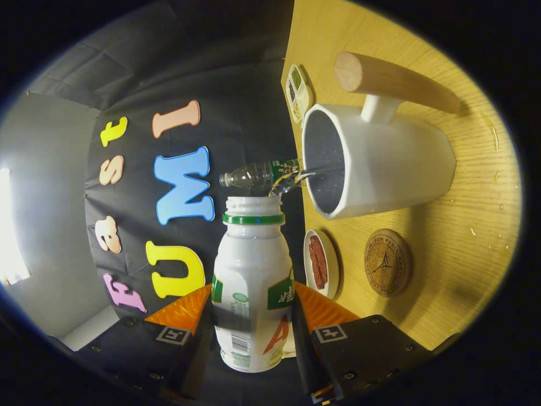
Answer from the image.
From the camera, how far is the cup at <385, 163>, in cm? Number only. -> 8.8
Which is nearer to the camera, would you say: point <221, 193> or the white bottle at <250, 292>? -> white bottle at <250, 292>
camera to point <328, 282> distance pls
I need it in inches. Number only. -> 12.7
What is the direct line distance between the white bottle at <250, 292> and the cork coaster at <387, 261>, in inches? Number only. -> 7.7
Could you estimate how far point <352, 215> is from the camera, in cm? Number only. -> 11.1
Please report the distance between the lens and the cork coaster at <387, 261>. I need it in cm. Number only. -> 19.4
